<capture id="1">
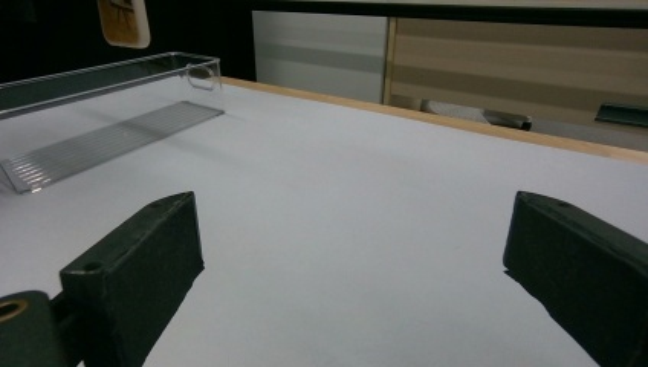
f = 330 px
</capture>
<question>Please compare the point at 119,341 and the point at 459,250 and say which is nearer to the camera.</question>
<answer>point at 119,341</answer>
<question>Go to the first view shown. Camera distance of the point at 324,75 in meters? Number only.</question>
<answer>1.652</answer>
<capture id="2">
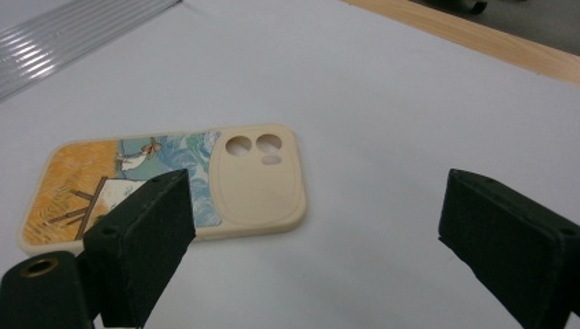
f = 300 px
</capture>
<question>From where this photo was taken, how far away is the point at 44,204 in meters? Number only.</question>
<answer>0.178</answer>
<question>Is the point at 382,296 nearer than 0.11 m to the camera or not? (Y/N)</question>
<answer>N</answer>
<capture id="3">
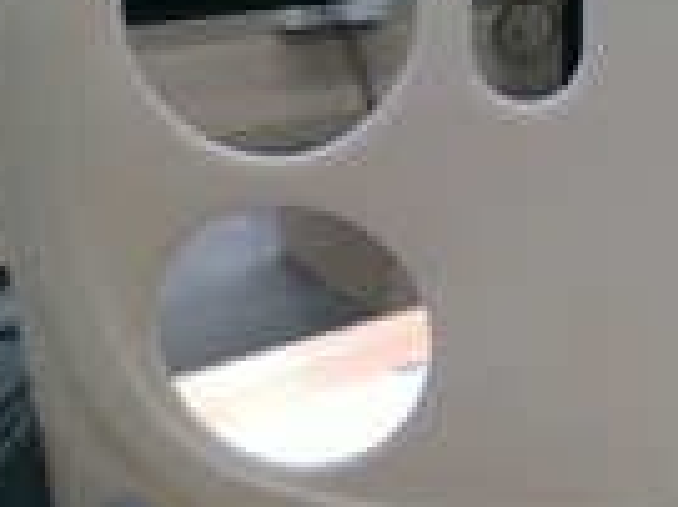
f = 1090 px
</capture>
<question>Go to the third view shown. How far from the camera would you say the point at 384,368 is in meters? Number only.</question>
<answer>0.588</answer>
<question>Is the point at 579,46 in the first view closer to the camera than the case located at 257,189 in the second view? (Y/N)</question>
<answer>N</answer>
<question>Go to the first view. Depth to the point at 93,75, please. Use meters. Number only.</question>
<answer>0.392</answer>
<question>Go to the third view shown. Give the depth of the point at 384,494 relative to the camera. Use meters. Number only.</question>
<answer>0.071</answer>
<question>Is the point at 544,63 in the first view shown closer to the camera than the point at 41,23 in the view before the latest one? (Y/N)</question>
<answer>N</answer>
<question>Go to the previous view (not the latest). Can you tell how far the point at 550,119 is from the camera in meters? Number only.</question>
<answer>0.246</answer>
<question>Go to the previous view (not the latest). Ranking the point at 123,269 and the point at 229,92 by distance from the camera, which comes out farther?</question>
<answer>point at 229,92</answer>
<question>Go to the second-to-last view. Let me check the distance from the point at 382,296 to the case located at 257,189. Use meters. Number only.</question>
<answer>0.096</answer>
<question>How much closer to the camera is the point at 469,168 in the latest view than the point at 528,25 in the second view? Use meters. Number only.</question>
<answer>1.452</answer>
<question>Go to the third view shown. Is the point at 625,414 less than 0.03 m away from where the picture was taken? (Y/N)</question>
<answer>N</answer>
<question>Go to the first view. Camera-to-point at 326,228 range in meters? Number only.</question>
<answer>0.256</answer>
